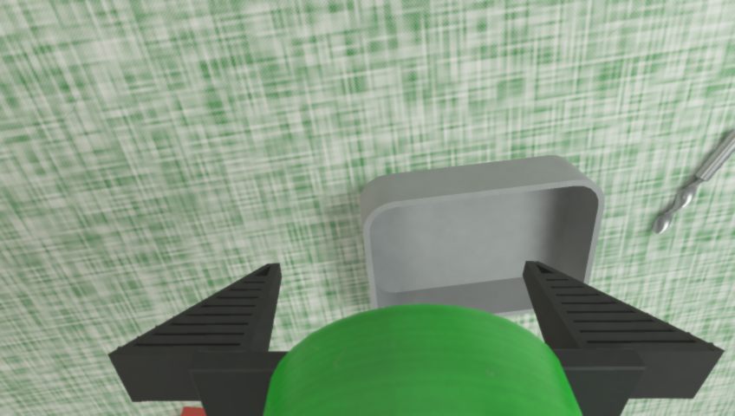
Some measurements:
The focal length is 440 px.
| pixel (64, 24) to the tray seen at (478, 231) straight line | 260 mm |
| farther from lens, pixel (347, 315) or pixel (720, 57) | pixel (347, 315) |
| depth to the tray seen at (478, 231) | 293 mm |
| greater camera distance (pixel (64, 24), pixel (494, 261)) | pixel (494, 261) |
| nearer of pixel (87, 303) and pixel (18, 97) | pixel (18, 97) |
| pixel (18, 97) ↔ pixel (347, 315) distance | 238 mm |
